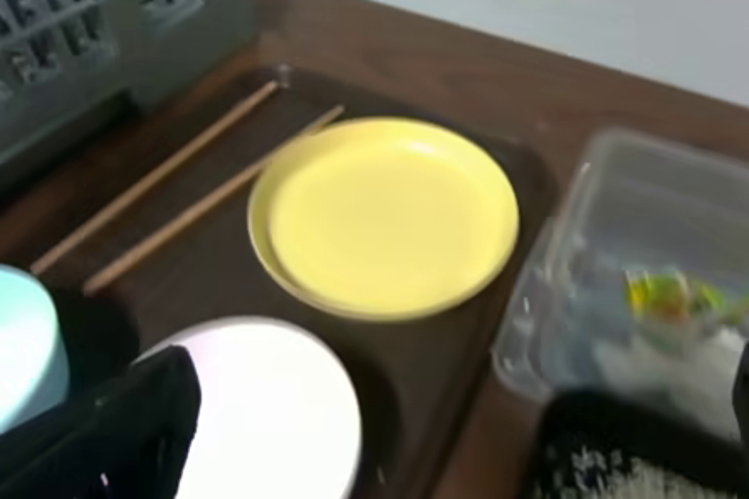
fingertips to the yellow plate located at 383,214: 30.7 cm.
shift to point the gripper at the white bowl located at 276,446: 9.2 cm left / 16.0 cm down.
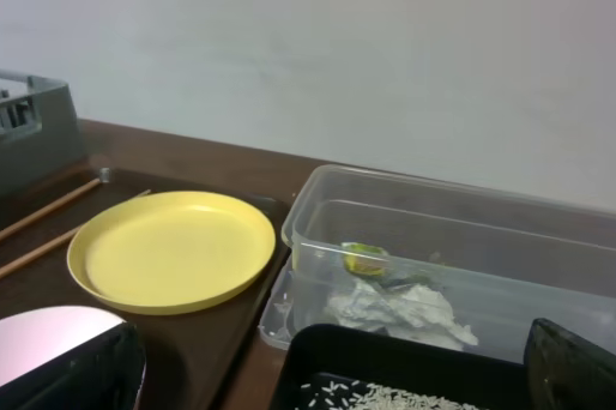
fingertips to the yellow plate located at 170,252: 32.3 cm.
